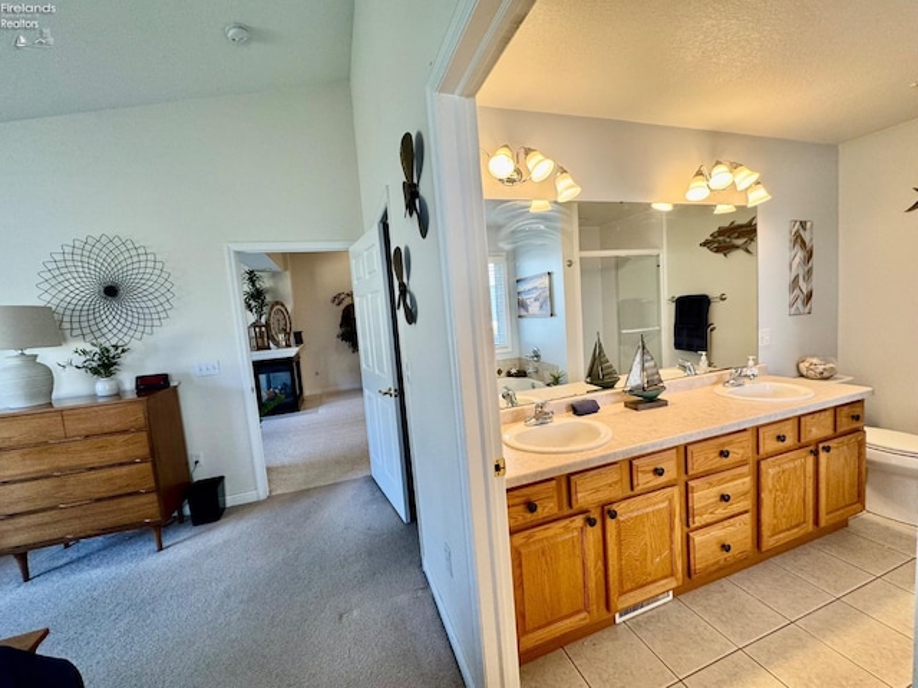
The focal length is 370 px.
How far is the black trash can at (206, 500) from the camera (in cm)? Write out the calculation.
Endpoints: (206, 478), (206, 524)
Real size ≈ 34.0 cm
Size in the image = 524 − 478 = 46 px
Depth = focal length × real size ÷ size in the image = 370 × 34.0 ÷ 46 = 273.5 cm
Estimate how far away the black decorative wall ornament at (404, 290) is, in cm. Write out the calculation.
Endpoints: (397, 246), (409, 325)
Real size ≈ 39.0 cm
Size in the image = √((409 − 397)² + (325 − 246)²) = 80 px
Depth = focal length × real size ÷ size in the image = 370 × 39.0 ÷ 80 = 180.4 cm
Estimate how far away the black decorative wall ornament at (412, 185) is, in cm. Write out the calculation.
Endpoints: (411, 133), (420, 236)
Real size ≈ 37.7 cm
Size in the image = √((420 − 411)² + (236 − 133)²) = 103 px
Depth = focal length × real size ÷ size in the image = 370 × 37.7 ÷ 103 = 135.4 cm
